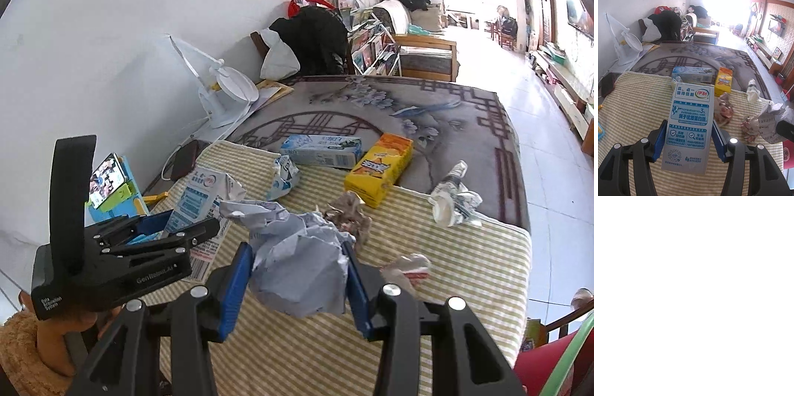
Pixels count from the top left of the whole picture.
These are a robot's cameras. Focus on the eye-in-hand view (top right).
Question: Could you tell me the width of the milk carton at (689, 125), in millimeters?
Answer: about 50 mm

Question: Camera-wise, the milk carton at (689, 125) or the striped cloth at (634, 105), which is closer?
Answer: the milk carton

